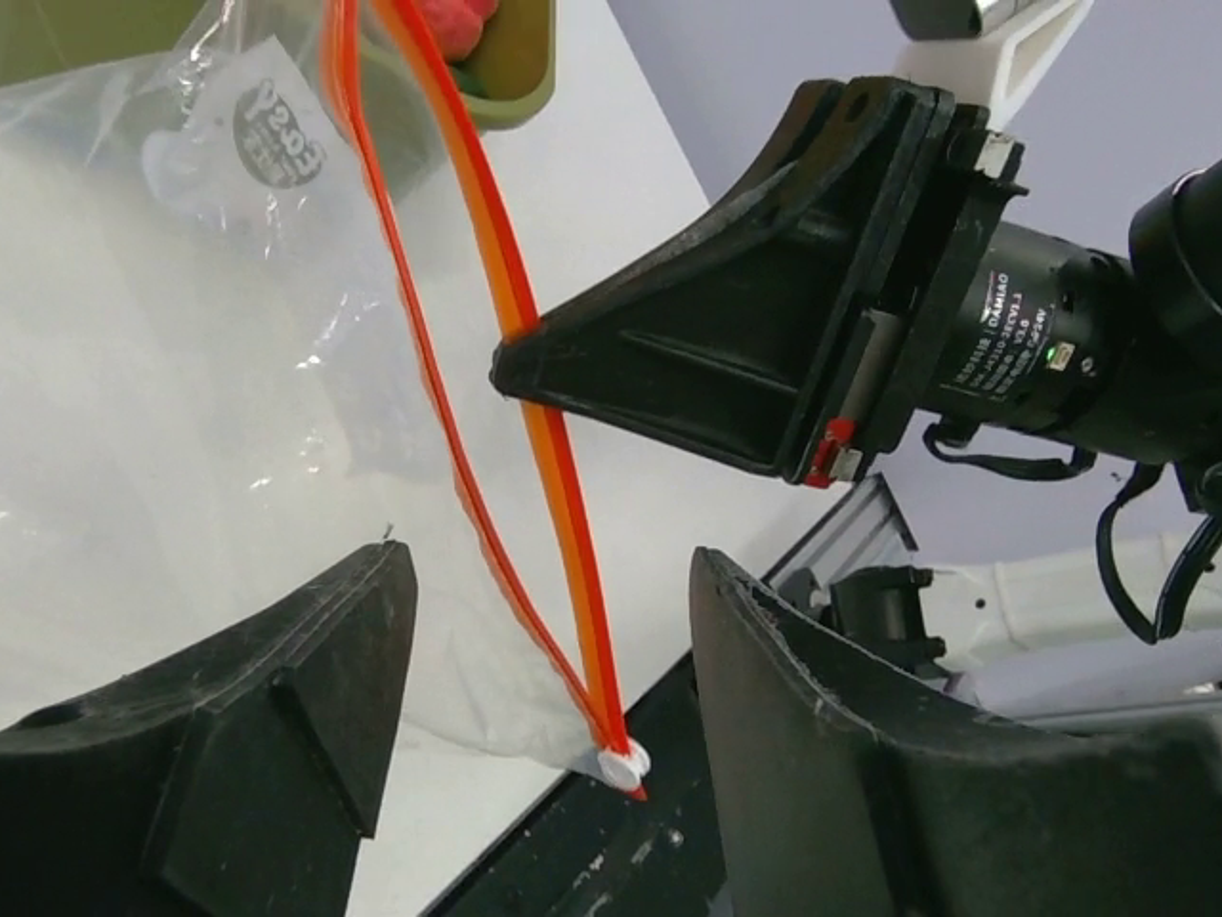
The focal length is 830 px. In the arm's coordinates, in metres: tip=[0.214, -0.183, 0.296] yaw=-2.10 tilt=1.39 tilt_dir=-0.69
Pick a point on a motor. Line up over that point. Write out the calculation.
Motor: pixel (1003, 344)
Going straight down, the gripper lands at: (117, 726)
Gap right in the image ≈ 0.111 m
Gap up in the image ≈ 0.072 m
Image right, in the arm's axes = (cos(yaw), sin(yaw)) = (cos(-2.10), sin(-2.10)) = (-0.505, -0.863)
Image up, in the arm's axes = (-sin(yaw), cos(yaw)) = (0.863, -0.505)
Move = gap right × image right + gap up × image up = 0.111 × (-0.505, -0.863) + 0.072 × (0.863, -0.505) = (0.006, -0.132) m
New position = tip + move = (0.214, -0.183) + (0.006, -0.132) = (0.220, -0.315) m
Length of the move = √(0.006² + (-0.132)²) = 0.132 m
Lined up already (within 0.02 m)? 0.132 ≥ 0.02, so no
